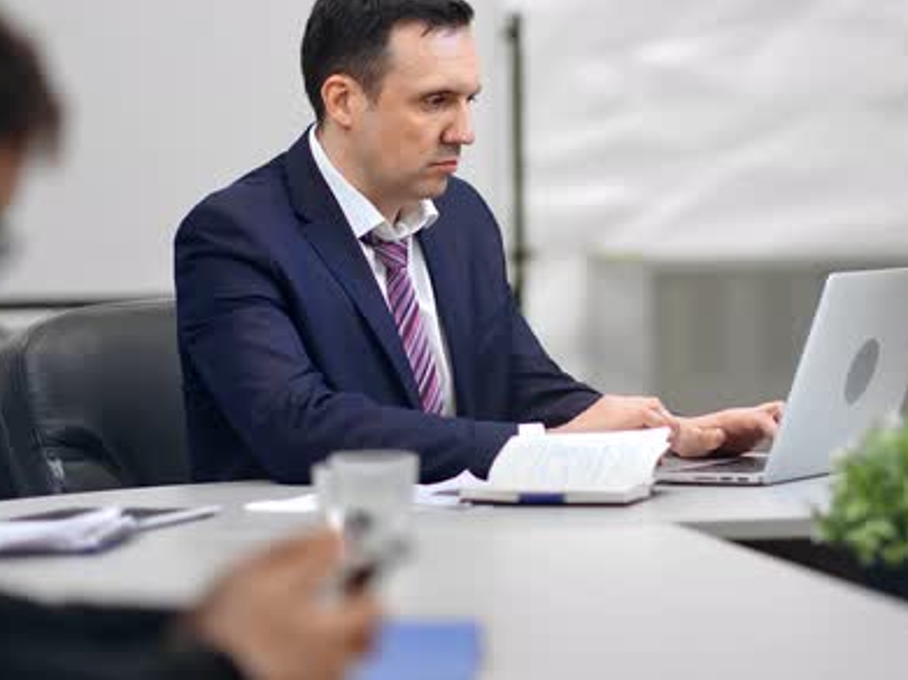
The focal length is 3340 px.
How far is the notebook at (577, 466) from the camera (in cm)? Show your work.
Endpoints: (459, 487), (654, 483)
True span ≈ 23.5 cm
Apparent span = sqrt((654 - 459)^2 + (487 - 483)^2) = 195 px
Depth = focal length * true span / apparent span = 3340 * 23.5 / 195 = 402.5 cm
